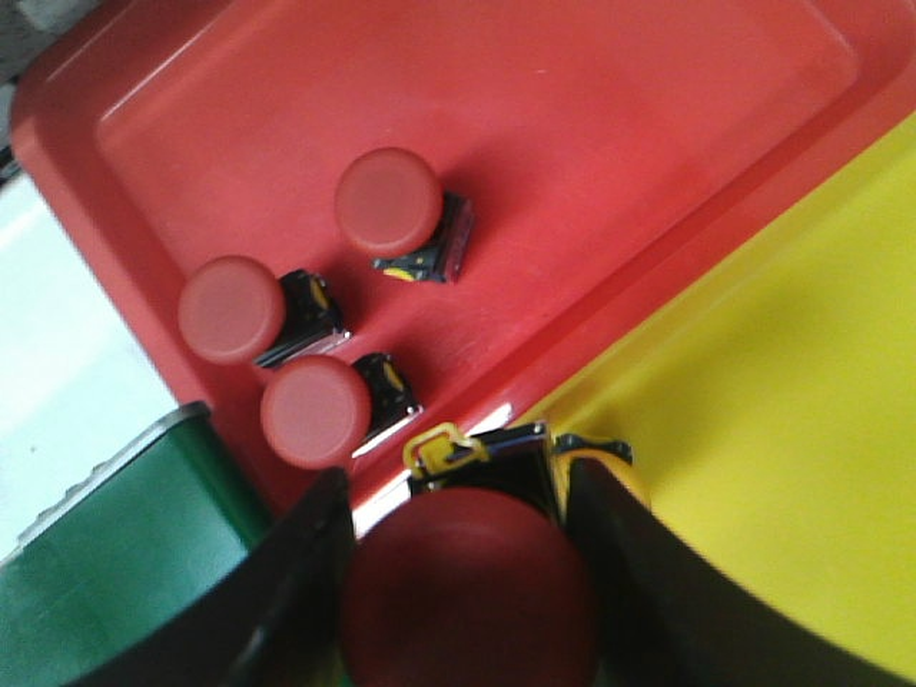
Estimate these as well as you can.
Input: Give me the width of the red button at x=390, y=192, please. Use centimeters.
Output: About 3.5cm.
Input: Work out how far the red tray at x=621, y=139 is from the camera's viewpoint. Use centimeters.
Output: About 29.4cm.
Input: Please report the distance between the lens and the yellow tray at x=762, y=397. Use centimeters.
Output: About 28.0cm.
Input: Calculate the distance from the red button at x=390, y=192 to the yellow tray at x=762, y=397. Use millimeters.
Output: About 168mm.
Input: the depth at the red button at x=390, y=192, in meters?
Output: About 0.228m.
